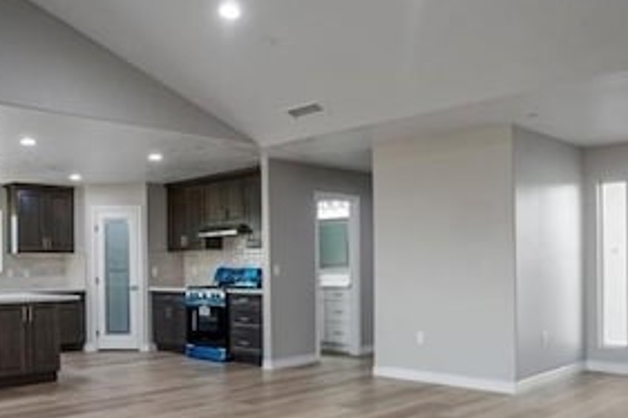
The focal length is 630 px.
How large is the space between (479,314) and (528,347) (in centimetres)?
52

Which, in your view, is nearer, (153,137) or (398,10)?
(398,10)

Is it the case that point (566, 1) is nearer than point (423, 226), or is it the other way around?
point (566, 1)

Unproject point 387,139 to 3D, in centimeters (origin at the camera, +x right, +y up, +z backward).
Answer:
(66, 64, -660)

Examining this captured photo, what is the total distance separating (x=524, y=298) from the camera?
237 inches

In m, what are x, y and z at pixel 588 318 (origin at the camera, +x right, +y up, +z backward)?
(2.80, -1.20, -7.20)

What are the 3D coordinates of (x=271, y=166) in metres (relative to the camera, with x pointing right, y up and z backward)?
(-0.53, 0.45, -7.32)

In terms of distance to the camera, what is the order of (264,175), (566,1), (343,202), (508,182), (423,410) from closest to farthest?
(566,1)
(423,410)
(508,182)
(264,175)
(343,202)

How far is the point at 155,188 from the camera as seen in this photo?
355 inches

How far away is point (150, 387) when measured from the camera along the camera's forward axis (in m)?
5.79

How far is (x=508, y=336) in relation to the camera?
5.85 meters

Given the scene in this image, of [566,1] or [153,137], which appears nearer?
[566,1]

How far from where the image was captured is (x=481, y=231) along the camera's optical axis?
6123 mm

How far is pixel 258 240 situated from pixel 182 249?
1376mm

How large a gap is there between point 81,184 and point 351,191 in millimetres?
3747

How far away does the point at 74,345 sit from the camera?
8.32 m

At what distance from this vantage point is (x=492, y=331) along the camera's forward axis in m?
5.95

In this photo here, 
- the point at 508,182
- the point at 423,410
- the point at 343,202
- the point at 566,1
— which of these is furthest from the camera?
the point at 343,202

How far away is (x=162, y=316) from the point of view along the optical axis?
8528mm

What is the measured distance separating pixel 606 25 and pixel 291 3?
192 centimetres

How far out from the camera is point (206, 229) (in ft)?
27.9

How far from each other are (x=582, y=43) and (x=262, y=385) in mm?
3758

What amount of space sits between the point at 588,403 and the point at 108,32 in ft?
16.1
